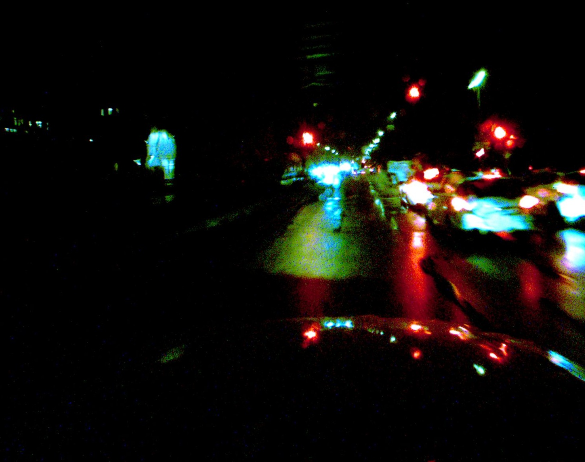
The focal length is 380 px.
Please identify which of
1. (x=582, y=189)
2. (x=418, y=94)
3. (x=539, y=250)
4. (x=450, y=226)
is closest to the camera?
(x=539, y=250)

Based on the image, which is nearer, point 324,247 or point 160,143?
point 324,247

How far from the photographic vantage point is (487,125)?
35986 millimetres

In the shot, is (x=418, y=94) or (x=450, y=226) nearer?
(x=450, y=226)

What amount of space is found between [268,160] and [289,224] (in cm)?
566

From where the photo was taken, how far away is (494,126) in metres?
36.0

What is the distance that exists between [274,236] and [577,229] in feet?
24.2

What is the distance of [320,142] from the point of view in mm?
59342

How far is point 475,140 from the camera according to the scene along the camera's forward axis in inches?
1451

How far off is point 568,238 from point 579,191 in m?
2.32

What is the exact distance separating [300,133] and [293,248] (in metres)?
16.7

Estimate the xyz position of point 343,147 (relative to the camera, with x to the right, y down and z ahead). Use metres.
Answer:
(7.62, -12.16, 55.36)

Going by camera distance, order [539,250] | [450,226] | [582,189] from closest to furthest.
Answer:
[539,250], [450,226], [582,189]

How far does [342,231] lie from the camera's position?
929 centimetres

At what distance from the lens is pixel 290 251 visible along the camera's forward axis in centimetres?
734

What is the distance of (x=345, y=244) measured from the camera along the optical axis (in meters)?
7.64

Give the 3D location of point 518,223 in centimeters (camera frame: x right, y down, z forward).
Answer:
(444, -13, 725)

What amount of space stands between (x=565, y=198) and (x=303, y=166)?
15.9 meters

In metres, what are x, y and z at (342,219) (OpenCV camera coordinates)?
(1.43, -0.31, 10.98)

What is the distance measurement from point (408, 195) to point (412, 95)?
1073cm

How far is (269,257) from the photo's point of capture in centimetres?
697

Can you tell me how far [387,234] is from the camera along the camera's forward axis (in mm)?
8479

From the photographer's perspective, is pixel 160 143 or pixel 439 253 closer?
pixel 439 253
